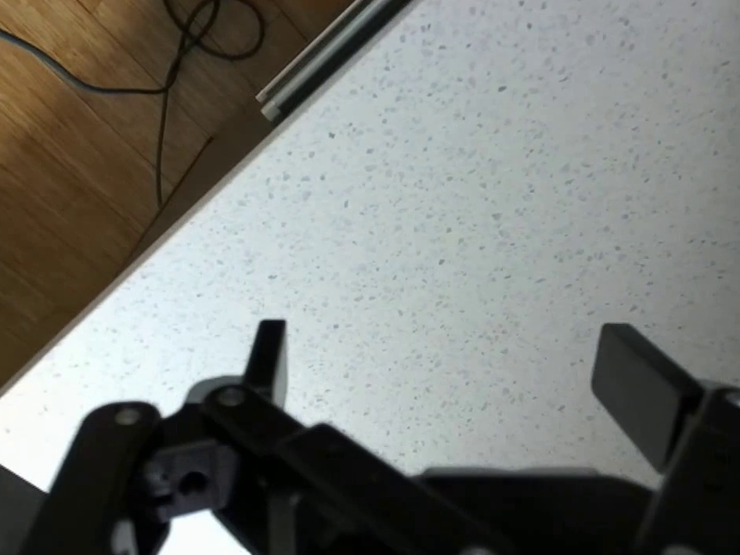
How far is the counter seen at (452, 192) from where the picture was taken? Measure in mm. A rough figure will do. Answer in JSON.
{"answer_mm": 325}

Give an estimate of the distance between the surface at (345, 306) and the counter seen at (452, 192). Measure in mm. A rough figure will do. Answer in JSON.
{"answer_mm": 91}

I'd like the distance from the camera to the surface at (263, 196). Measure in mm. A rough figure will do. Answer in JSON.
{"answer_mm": 311}

